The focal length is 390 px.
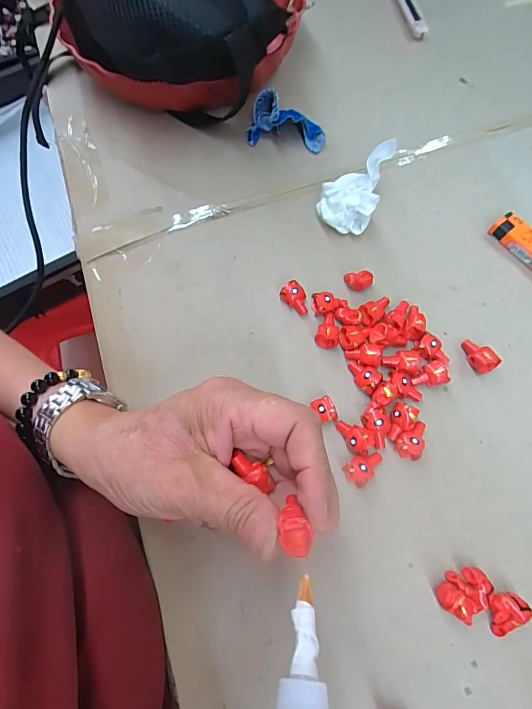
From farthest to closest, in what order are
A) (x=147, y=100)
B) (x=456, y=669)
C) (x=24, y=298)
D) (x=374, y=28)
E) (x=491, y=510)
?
(x=24, y=298) → (x=374, y=28) → (x=147, y=100) → (x=491, y=510) → (x=456, y=669)

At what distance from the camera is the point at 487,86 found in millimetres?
393

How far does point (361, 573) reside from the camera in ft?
0.77

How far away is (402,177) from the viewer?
1.113 ft

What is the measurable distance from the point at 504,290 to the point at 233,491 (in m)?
0.26

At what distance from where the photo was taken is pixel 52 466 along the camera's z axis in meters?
0.22

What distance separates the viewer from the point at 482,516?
0.801 feet

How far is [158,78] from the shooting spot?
336 mm

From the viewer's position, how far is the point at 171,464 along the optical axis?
17.1cm

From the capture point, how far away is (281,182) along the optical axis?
34.4 cm

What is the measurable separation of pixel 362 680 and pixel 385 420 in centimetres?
14.5

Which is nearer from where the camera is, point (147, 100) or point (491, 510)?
point (491, 510)

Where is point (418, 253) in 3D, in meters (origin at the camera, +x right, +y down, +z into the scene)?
(0.123, -0.081, 0.313)

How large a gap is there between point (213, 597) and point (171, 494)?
0.362 ft

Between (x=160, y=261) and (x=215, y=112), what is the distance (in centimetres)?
17.9

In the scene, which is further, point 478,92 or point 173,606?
point 478,92

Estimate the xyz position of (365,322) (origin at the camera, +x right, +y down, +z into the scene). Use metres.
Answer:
(0.073, -0.024, 0.284)

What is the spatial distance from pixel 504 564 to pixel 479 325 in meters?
0.16

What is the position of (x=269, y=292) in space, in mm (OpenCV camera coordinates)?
(3, -48, 303)

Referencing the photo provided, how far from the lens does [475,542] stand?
0.24 metres

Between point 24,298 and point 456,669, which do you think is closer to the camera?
point 456,669

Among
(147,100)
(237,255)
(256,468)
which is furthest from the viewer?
(147,100)

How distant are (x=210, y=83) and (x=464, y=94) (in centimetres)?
25.1
